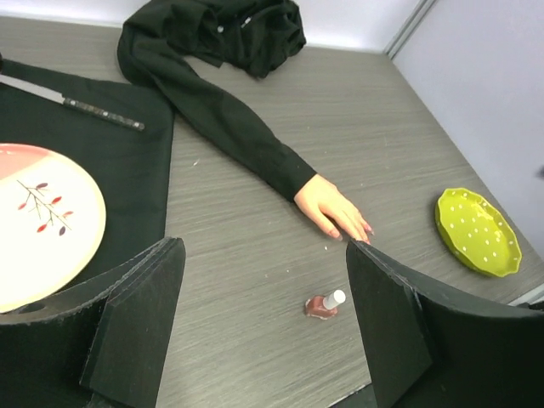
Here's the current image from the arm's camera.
Taken left-right from the claw, the white cap is located 8.1cm to the right.
For the fingertips to be even with the small polish bottle, the arm must advance 9.2cm.
The white cap lies ahead of the gripper tips, along the gripper axis, by 8.8cm.
